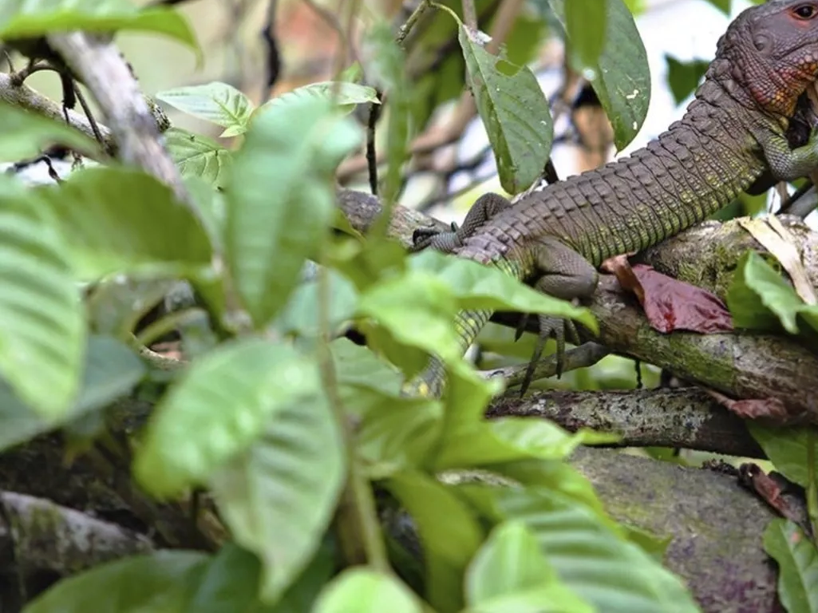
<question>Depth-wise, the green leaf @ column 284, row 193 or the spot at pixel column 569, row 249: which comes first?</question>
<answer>green leaf @ column 284, row 193</answer>
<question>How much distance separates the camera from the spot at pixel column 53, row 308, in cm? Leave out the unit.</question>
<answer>85.0</answer>
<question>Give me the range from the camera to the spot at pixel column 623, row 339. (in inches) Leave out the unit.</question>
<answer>51.4</answer>
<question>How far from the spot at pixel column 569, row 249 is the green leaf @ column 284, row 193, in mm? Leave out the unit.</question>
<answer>641</answer>
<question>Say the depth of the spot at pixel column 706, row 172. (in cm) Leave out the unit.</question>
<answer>154.9</answer>
